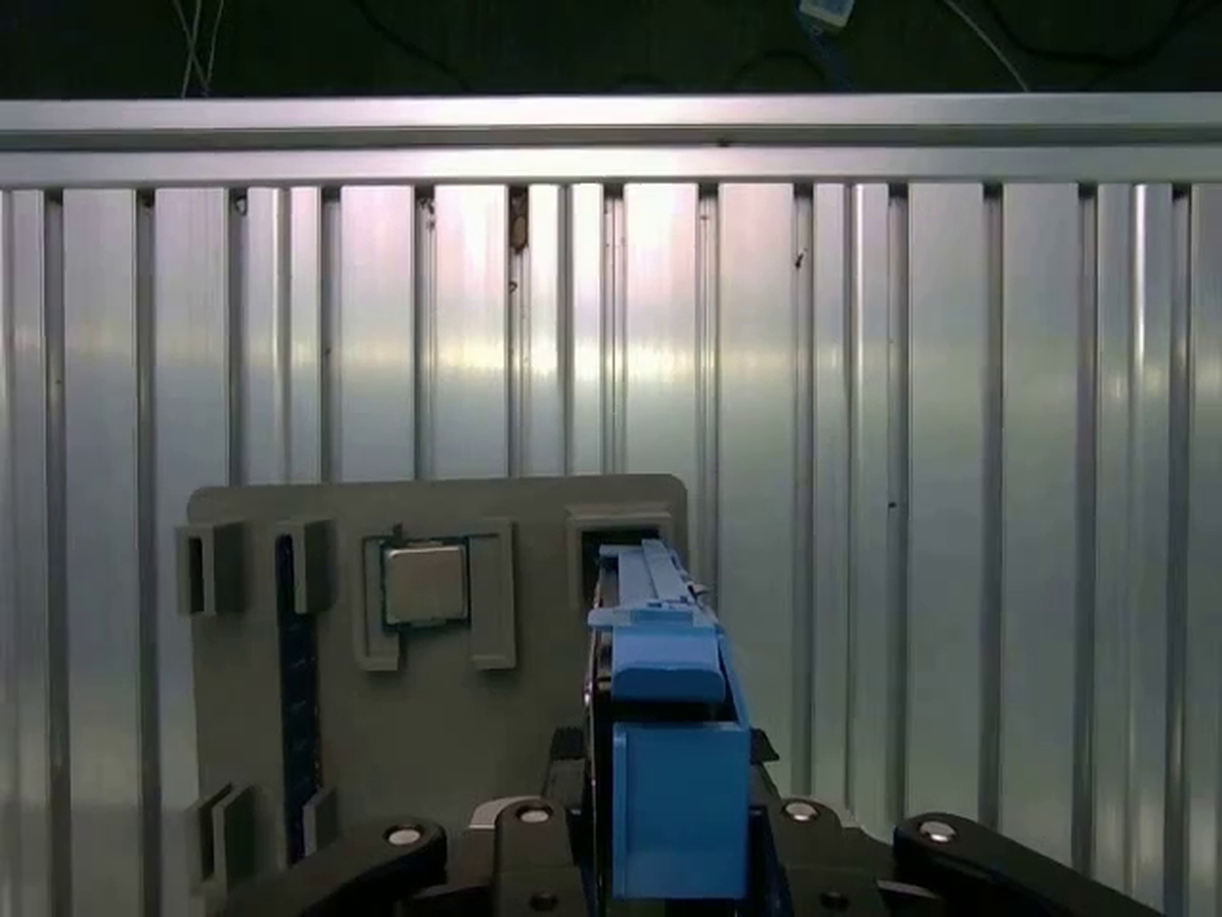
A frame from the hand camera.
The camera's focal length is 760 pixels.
Between the holder and the blue rail, the one closer to the camera is the blue rail.
Looking through the camera, the processor chip is about 30.3 cm away.
To grasp the processor chip, the gripper must open about 3.3 cm.
From the blue rail near (669, 767) to the processor chip near (424, 585) it is 20.5 cm.
